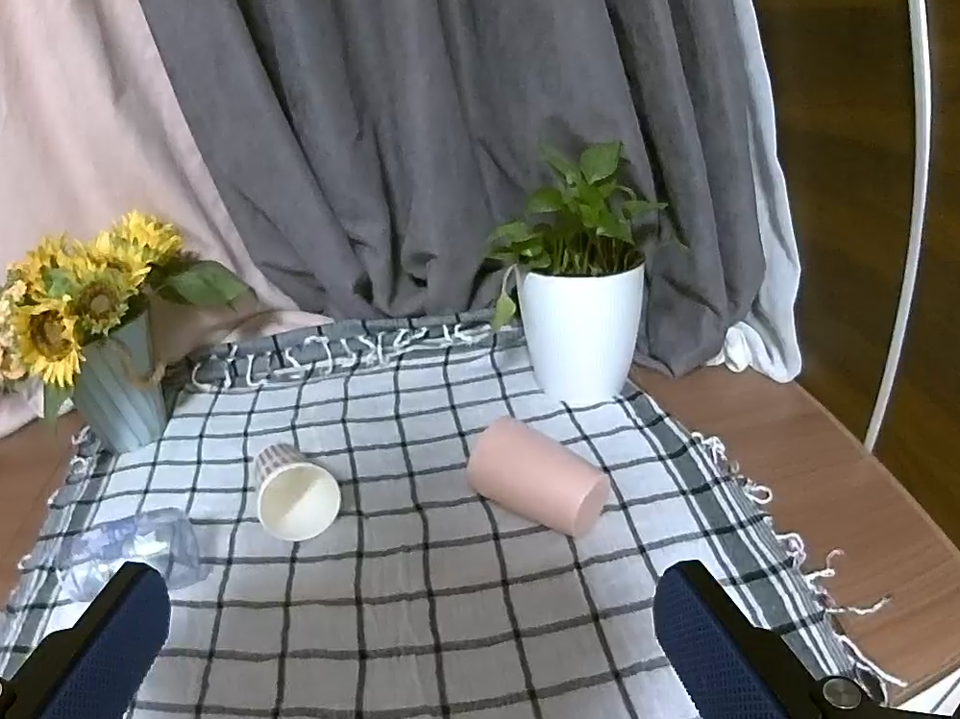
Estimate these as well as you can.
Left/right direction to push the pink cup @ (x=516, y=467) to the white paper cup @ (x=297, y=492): left.
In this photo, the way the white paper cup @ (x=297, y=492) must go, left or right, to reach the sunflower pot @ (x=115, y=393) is left.
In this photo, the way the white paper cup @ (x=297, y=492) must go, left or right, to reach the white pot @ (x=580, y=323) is right.
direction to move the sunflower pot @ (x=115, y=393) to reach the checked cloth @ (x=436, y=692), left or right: right
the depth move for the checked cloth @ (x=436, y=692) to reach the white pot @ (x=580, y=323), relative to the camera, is farther
